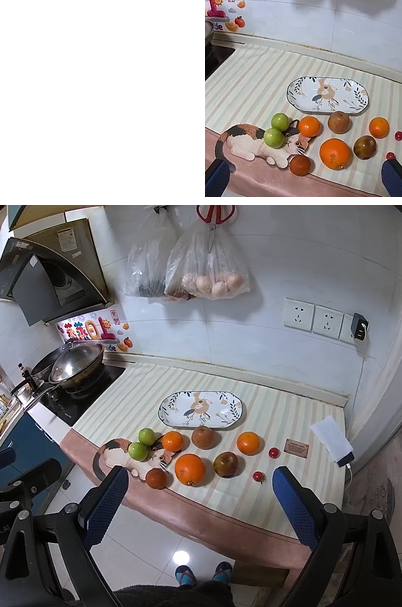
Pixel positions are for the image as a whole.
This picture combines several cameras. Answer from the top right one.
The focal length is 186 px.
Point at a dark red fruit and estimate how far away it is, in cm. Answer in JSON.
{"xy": [300, 165], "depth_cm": 44.1}
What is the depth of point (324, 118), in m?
0.588
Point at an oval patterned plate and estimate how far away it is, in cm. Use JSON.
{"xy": [327, 94], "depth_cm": 64.3}
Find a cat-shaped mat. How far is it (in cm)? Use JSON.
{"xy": [254, 142], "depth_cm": 52.6}
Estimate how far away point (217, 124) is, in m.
0.559
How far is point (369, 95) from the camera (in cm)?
65.6
